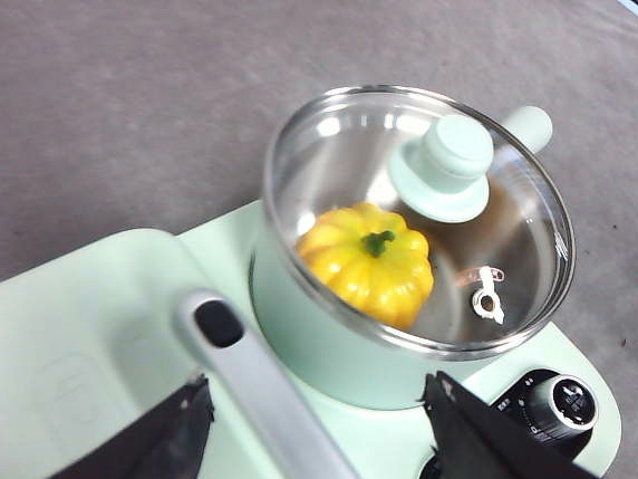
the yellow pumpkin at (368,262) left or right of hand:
right
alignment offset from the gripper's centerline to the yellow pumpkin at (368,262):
right 2.4 cm / down 2.0 cm
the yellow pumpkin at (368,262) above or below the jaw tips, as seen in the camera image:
above
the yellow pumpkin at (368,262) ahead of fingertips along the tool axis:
14.7 cm
